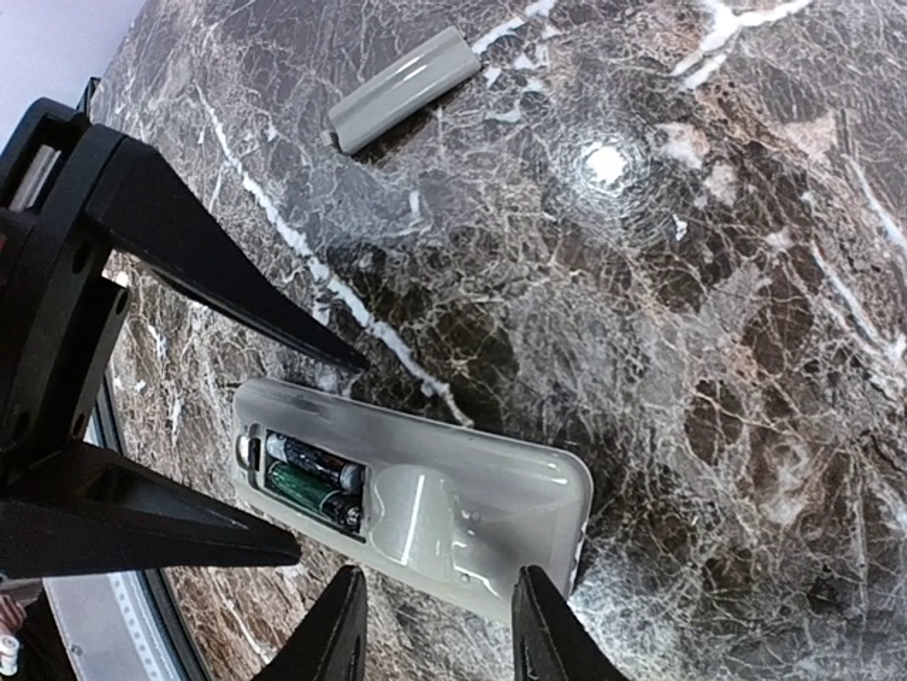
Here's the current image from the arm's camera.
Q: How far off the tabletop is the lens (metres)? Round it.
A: 0.12 meters.
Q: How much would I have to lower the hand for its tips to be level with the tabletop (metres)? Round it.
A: 0.04 meters.
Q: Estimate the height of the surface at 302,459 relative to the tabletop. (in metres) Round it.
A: 0.02 meters.
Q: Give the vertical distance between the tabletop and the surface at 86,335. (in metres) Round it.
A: 0.08 meters.
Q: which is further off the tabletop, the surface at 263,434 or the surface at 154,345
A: The surface at 263,434.
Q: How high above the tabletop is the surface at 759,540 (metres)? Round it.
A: 0.00 meters.
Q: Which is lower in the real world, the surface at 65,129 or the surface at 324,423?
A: The surface at 324,423.
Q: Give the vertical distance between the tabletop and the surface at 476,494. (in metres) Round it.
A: 0.03 meters.
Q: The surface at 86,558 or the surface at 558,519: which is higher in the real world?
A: The surface at 86,558.
